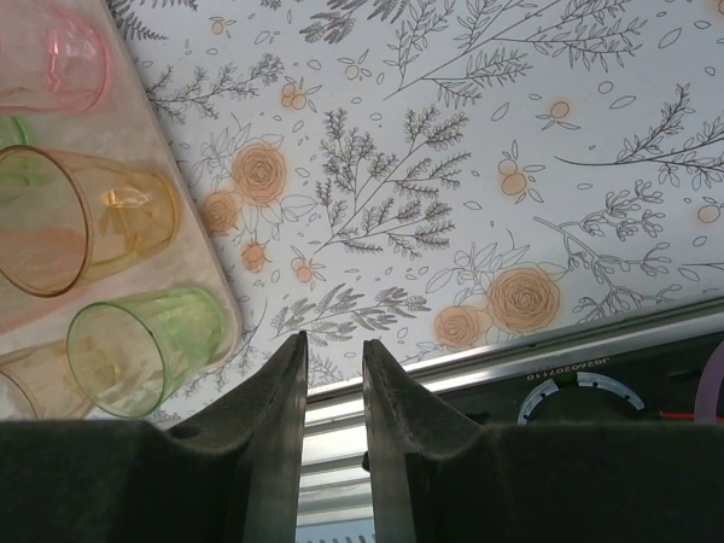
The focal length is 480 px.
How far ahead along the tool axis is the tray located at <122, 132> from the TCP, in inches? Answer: 8.5in.
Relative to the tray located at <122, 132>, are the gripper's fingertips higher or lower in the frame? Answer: Lower.
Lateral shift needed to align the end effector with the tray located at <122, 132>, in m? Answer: 0.152m left.
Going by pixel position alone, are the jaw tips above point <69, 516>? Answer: Yes.
